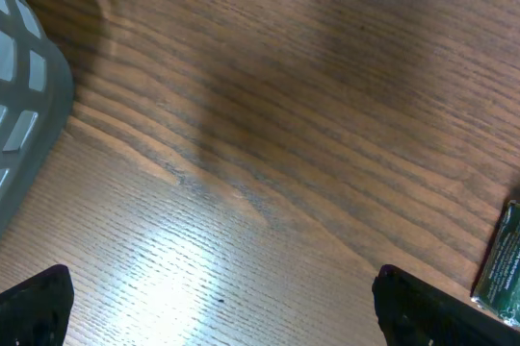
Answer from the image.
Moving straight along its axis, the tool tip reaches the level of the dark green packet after 5.5 cm.
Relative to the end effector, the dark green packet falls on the right.
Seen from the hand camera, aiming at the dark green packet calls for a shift down.
